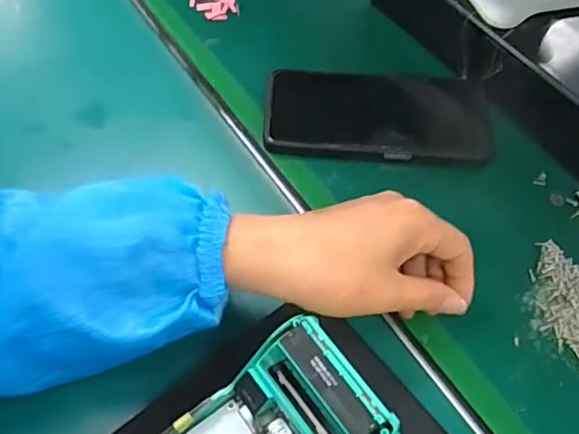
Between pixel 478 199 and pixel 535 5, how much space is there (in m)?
0.149

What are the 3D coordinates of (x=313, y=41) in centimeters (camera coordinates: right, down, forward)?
(2.1, -15.2, 49.3)

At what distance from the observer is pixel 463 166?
40.6cm

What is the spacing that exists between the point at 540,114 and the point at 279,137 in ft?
0.671

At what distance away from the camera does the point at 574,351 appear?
0.343 m

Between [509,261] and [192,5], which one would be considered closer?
[509,261]

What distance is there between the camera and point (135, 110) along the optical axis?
47.3 centimetres

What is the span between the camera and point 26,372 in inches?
11.89

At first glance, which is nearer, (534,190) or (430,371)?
(430,371)

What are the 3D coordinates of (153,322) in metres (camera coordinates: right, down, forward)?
(-0.066, 0.052, 0.279)

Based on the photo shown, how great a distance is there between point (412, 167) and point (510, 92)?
0.343 ft

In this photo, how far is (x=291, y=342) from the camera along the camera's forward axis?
279 mm

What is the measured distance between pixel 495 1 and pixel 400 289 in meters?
0.237

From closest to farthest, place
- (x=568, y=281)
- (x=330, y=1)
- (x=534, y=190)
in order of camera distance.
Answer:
(x=568, y=281), (x=534, y=190), (x=330, y=1)

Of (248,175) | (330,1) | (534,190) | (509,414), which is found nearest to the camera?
(509,414)

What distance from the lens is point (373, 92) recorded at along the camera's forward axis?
42.9 centimetres

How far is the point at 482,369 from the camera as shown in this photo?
13.35 inches

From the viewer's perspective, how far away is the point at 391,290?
0.296 meters

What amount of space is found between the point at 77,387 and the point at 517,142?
1.126 ft

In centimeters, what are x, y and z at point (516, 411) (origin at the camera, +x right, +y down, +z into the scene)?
(13.1, 11.2, 32.8)

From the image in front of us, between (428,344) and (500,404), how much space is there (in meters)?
0.052

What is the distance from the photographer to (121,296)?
27.5 centimetres
